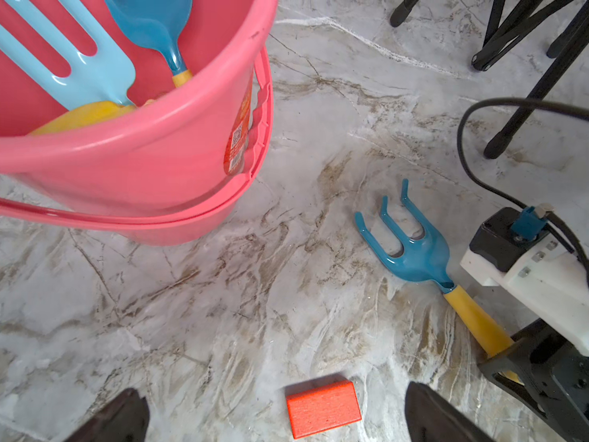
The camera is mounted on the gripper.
Query: Is the dark blue plastic toy rake at [415, 256] less than 51 cm away from the gripper tips or not? (yes/no)
Result: Yes
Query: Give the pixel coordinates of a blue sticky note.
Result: No blue sticky note in this image
